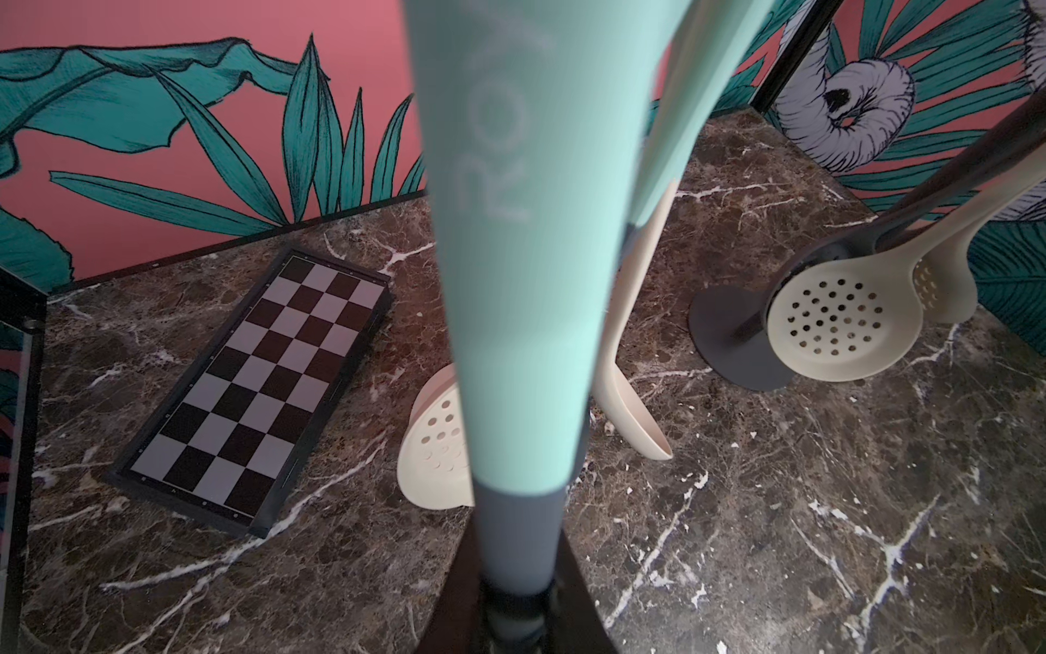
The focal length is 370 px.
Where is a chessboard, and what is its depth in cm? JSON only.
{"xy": [216, 457], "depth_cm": 30.5}
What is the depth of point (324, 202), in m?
0.501
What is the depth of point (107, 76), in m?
0.314
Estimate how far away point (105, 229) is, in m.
0.397
